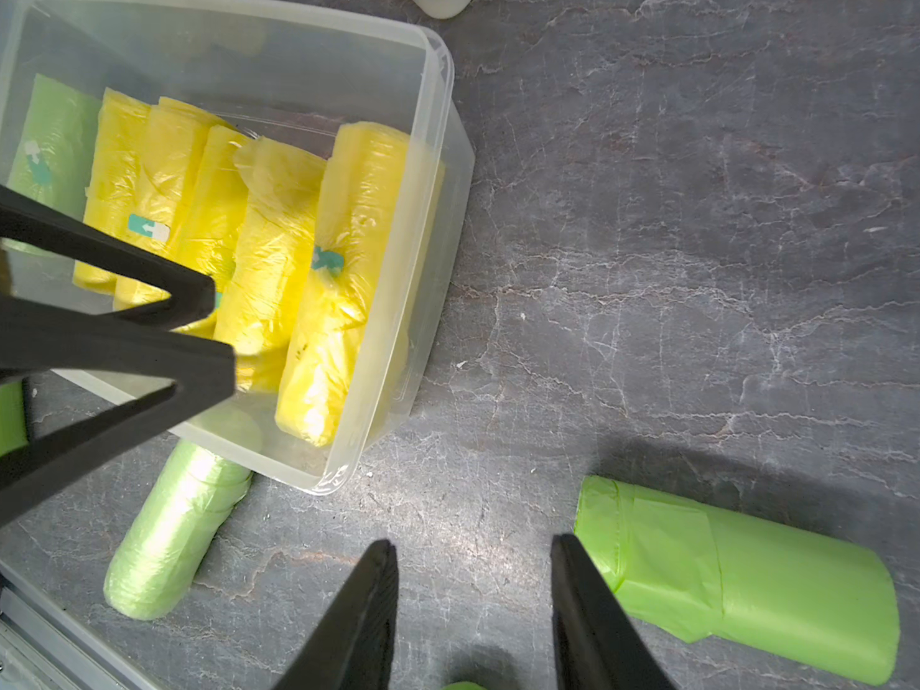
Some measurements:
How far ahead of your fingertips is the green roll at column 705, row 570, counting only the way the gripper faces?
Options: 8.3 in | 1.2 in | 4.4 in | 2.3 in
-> 2.3 in
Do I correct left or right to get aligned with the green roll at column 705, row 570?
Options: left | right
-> right
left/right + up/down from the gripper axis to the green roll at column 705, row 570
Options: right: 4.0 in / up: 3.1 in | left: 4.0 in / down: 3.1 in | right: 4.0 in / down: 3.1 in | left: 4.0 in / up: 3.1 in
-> right: 4.0 in / down: 3.1 in
